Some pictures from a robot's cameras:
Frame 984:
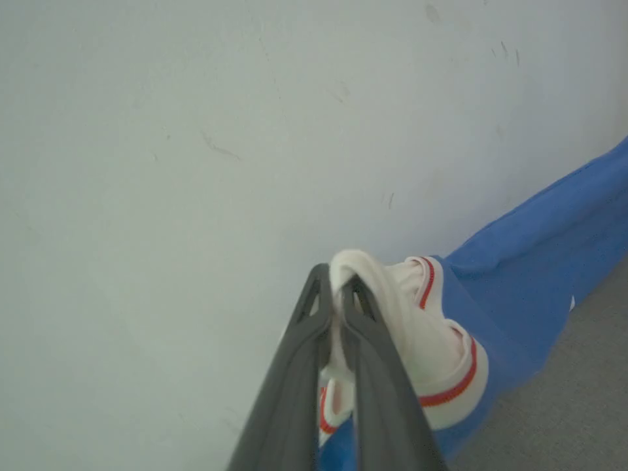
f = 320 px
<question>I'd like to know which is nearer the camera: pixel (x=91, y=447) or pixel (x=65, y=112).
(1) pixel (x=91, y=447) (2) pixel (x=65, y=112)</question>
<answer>2</answer>
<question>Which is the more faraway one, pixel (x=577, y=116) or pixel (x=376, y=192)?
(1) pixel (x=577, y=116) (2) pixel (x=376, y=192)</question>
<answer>1</answer>
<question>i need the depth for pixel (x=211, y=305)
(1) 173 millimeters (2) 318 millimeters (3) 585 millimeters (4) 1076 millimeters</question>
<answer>2</answer>
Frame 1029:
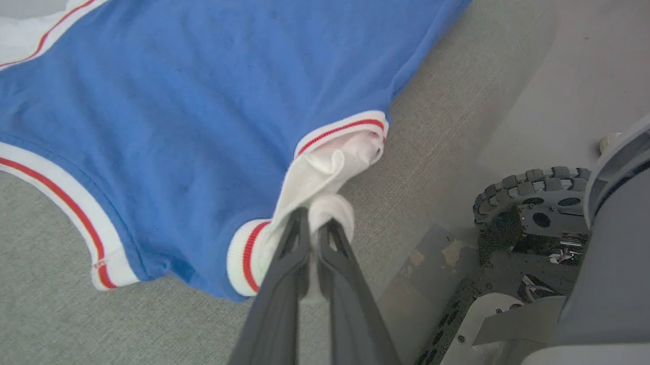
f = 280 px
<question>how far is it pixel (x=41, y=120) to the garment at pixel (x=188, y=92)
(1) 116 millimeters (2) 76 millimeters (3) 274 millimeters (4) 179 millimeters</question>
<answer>1</answer>
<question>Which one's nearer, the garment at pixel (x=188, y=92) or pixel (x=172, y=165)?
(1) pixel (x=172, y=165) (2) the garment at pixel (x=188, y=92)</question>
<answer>1</answer>
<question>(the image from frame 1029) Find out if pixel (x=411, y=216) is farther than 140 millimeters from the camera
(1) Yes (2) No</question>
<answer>1</answer>
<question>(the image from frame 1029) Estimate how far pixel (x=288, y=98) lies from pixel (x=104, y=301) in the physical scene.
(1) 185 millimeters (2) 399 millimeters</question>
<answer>1</answer>
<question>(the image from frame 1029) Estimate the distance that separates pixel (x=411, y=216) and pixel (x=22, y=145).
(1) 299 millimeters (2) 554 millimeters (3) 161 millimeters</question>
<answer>1</answer>
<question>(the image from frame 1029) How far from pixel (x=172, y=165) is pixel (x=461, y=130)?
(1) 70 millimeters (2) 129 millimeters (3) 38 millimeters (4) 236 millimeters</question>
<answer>4</answer>
